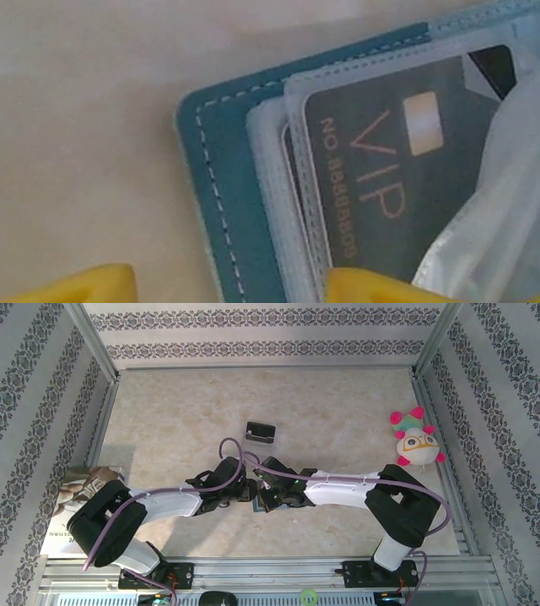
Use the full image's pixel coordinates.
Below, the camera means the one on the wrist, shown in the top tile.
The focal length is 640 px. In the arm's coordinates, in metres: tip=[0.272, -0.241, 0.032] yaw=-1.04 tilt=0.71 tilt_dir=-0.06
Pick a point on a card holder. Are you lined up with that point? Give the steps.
Card holder: pixel (222, 206)
Going straight down, the gripper lands at: (182, 272)
Error right in the image ≈ 0.004 m
Error up in the image ≈ 0.011 m
Image right, in the arm's axes = (cos(yaw), sin(yaw)) = (cos(-1.04), sin(-1.04)) = (0.506, -0.862)
Image up, in the arm's axes = (-sin(yaw), cos(yaw)) = (0.862, 0.506)
Move = error right * image right + error up * image up = 0.004 * (0.506, -0.862) + 0.011 * (0.862, 0.506) = (0.012, 0.002) m
New position = tip + move = (0.272, -0.241) + (0.012, 0.002) = (0.284, -0.239) m
Distance to move = sqrt(0.012^2 + 0.002^2) = 0.012 m
Lined up (within 0.02 m)? 0.012 < 0.02, so yes
